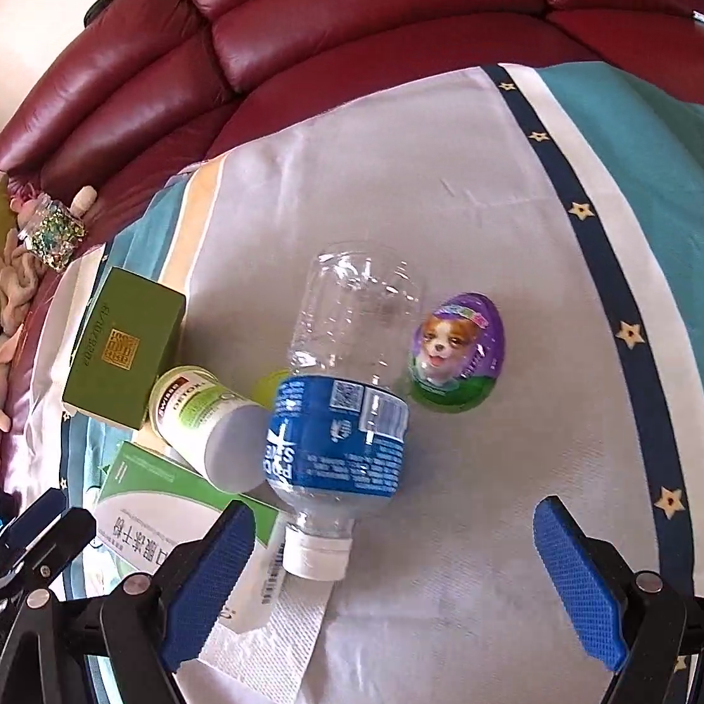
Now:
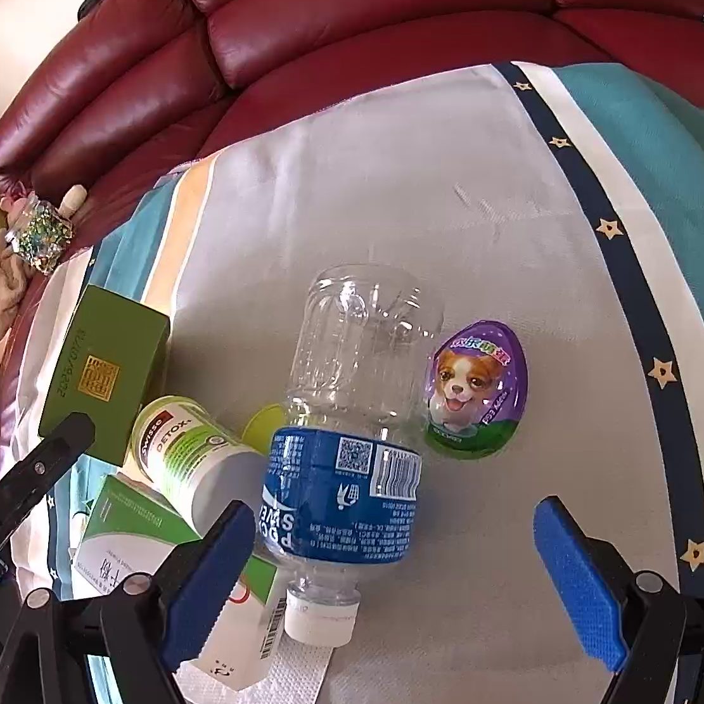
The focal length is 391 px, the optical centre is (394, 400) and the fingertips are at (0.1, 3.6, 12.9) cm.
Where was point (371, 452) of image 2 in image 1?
[361, 393]
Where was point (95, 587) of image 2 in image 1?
[107, 546]
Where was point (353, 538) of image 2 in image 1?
[345, 467]
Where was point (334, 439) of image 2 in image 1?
[330, 382]
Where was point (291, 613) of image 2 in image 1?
[291, 548]
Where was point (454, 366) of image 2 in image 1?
[437, 328]
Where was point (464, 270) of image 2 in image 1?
[448, 249]
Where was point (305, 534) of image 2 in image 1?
[303, 464]
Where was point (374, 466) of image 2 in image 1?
[364, 404]
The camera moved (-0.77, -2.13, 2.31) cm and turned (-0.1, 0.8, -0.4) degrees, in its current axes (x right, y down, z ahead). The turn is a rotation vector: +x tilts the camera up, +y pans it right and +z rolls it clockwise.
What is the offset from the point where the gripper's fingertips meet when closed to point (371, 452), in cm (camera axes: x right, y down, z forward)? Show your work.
Match in image 1: (361, 393)
Lens distortion: small
With the camera's turn undone = (361, 393) rotated by (0.1, -0.8, 0.4) degrees = (356, 392)
Shift in y = 392 − 452 = -60 px
Pixels from centre = 392 − 400 = -8 px
Depth = (focal length × move down − pixels from centre × move ahead) ÷ shift = (391 × (-2.13) − (-8) × 2.31) ÷ (-60) = (-832.83 − (-18.48)) ÷ (-60) = -814.35 ÷ (-60) = 13.6 cm
Right of the camera = (x − centre x) × depth ÷ focal length = (371 − 394) × 13.6 ÷ 391 = -0.8 cm
Down from the camera = (y − centre y) × depth ÷ focal length = (452 − 400) × 13.6 ÷ 391 = 1.8 cm
Offset = (right, down, depth) − fingertips = (-0.8, 1.8, 13.6) − (0.1, 3.6, 12.9) = (-0.9, -1.8, 0.7) cm
Between the fingers? maybe
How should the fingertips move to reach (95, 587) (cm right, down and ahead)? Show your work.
Match in image 1: (107, 546)
Lens distortion: too large to triangulate
Depth ≈ 16.0 cm
Right of the camera ≈ -17.8 cm
Down from the camera ≈ 11.1 cm
Offset = (right, down, depth) − fingertips = (-17.8, 11.1, 16.0) − (0.1, 3.6, 12.9) = (-17.9, 7.5, 3.1) cm
Between the fingers? no
